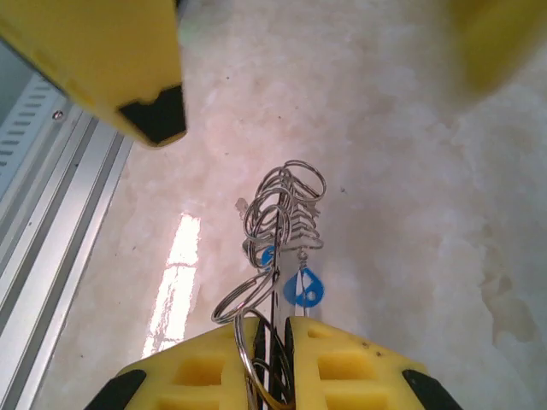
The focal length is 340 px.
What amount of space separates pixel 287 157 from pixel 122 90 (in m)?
0.175

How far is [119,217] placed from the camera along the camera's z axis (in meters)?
0.250

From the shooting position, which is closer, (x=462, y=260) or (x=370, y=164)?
(x=462, y=260)

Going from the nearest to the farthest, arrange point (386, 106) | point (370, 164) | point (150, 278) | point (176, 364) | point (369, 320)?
point (176, 364)
point (369, 320)
point (150, 278)
point (370, 164)
point (386, 106)

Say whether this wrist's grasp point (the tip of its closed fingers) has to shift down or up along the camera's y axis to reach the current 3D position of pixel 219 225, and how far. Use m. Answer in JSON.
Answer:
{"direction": "up", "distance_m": 0.023}

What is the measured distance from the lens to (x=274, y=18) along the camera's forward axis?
13.82 inches

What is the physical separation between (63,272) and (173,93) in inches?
7.28

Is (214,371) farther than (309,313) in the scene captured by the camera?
No

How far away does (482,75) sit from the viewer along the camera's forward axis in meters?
0.297

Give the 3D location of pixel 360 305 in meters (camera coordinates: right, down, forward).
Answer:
(0.054, 0.061, 0.211)

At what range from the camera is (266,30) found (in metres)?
0.342

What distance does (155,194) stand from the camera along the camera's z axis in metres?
0.257

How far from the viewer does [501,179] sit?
0.246 meters

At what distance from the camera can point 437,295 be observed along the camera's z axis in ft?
0.691

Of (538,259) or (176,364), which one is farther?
(538,259)

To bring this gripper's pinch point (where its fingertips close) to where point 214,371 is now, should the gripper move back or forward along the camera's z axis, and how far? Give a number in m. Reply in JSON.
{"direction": "back", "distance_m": 0.022}

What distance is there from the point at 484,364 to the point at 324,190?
5.67 inches

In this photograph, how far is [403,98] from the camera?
28.9 centimetres

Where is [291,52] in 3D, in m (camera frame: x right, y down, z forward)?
(0.017, -0.151, 0.324)

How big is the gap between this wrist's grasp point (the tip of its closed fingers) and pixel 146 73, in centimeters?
8.8

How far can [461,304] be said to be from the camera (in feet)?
0.680

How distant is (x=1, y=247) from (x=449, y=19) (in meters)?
0.445

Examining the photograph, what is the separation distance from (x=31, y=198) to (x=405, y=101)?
0.317m

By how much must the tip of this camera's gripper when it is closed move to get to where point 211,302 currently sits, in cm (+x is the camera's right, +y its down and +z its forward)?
(-4.1, 2.5, 12.3)

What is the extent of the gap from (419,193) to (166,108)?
19.6 centimetres

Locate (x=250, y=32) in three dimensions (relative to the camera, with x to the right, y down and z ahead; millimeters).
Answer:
(-23, -181, 343)

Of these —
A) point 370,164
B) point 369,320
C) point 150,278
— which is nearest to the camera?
point 369,320
